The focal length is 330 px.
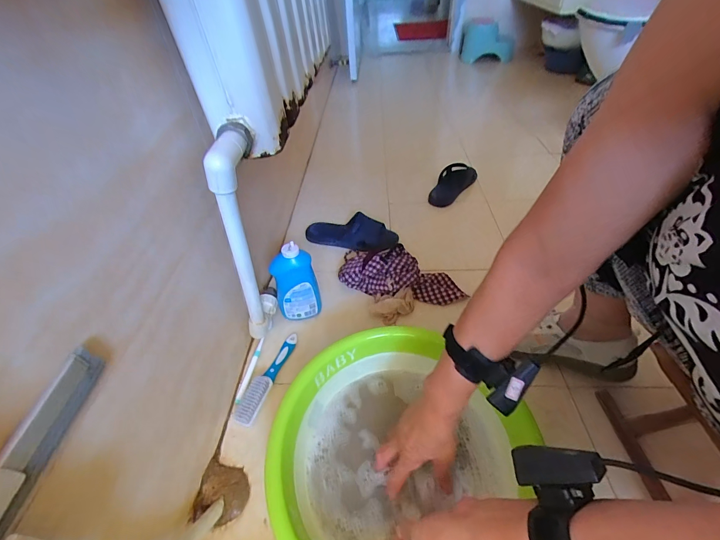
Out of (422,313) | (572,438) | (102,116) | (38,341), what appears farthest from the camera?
(422,313)

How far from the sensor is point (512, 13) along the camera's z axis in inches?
84.27

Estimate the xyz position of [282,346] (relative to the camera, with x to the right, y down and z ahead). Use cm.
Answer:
(-15.8, 15.5, 66.7)

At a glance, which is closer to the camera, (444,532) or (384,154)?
(444,532)

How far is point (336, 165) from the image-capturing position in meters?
1.461

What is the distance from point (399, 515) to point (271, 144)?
1.768 ft

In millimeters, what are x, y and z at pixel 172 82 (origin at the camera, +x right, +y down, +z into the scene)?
(-245, -245, 430)

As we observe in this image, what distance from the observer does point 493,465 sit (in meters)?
0.460

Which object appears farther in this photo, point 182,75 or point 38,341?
point 182,75

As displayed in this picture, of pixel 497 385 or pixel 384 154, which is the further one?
pixel 384 154

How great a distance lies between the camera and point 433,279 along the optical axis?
2.464ft

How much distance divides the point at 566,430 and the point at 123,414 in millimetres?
643

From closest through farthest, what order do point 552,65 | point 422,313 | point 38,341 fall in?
point 38,341 → point 422,313 → point 552,65

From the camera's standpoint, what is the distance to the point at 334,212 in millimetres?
1040

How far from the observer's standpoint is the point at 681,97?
0.700 feet

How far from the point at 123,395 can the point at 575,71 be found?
2147 mm

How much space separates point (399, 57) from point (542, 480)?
2.659 m

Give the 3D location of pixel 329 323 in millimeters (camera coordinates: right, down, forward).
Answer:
(-65, 113, 699)

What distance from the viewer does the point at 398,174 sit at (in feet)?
5.779

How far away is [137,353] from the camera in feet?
1.250

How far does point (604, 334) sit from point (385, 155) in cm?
133.7

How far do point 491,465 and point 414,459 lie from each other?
0.414ft

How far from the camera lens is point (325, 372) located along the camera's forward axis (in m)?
0.525
